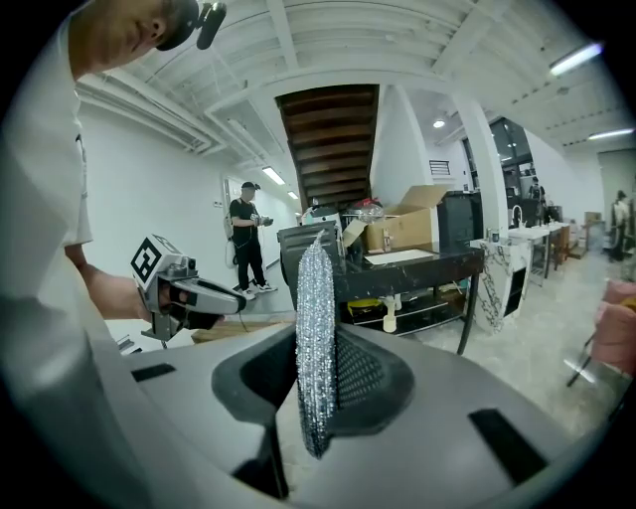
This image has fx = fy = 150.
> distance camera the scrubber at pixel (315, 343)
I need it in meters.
0.082 meters
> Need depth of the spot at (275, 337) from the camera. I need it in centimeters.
7.7 centimeters
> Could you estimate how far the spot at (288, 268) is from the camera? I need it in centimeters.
136.8 centimeters
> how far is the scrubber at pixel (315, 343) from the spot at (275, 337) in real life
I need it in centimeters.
2.4 centimeters
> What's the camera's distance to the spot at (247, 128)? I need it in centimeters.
175.2 centimeters
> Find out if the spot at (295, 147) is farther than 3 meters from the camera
No
